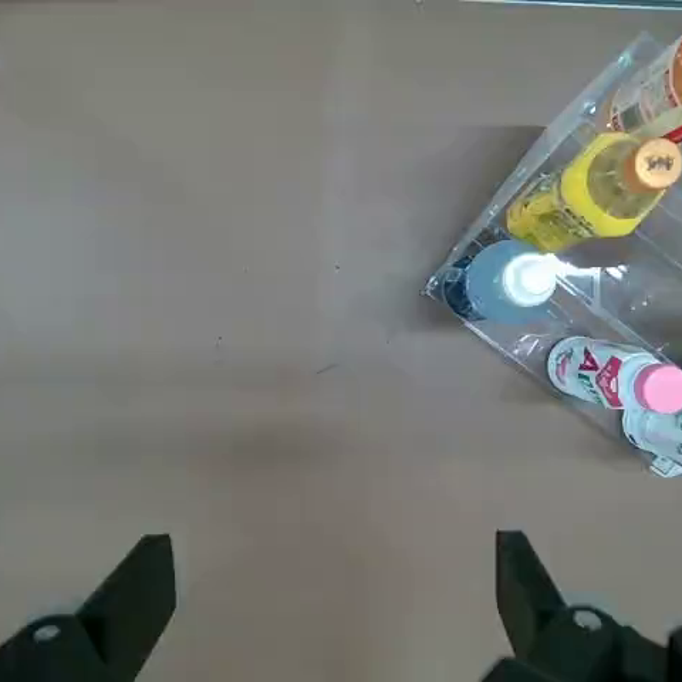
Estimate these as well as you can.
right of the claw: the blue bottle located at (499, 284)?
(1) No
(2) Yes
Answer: (2)
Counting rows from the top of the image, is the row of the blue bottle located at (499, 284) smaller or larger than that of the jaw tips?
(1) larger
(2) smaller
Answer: (2)
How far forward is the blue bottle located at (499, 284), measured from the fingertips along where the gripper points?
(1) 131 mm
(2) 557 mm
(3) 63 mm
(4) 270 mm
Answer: (4)
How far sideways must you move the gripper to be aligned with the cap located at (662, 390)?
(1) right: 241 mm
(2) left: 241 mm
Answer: (1)
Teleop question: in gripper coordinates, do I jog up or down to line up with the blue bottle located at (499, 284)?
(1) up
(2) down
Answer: (1)
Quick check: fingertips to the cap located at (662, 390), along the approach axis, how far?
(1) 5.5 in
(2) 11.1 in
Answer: (2)
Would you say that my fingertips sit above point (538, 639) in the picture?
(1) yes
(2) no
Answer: (1)
